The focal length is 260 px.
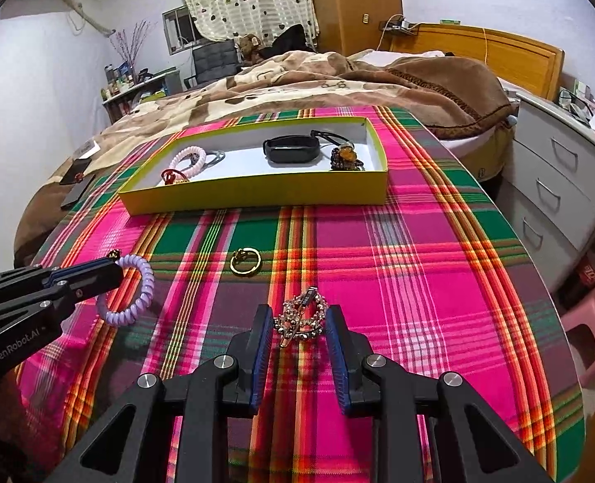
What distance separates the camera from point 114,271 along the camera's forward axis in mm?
140

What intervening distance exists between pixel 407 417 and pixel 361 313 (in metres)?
0.10

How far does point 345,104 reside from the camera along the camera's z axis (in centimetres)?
64.8

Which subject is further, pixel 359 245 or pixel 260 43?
pixel 260 43

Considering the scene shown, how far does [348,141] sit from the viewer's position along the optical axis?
1.001 ft

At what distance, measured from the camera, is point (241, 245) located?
197mm

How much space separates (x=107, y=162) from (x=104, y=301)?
76.0 cm

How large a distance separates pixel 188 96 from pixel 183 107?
0.42 meters

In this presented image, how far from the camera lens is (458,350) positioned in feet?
0.37

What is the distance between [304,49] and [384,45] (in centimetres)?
92.2

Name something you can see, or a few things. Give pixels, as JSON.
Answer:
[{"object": "beaded bracelet", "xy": [301, 319]}]

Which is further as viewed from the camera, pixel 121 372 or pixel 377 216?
pixel 377 216

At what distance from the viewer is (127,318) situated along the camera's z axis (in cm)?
12.7

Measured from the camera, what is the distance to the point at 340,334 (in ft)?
0.29

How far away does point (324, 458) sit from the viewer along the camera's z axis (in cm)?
8.5

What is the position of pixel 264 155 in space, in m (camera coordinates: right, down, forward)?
(-0.042, -0.108, 0.307)

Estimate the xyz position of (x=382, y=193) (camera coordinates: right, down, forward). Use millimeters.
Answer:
(70, -40, 202)
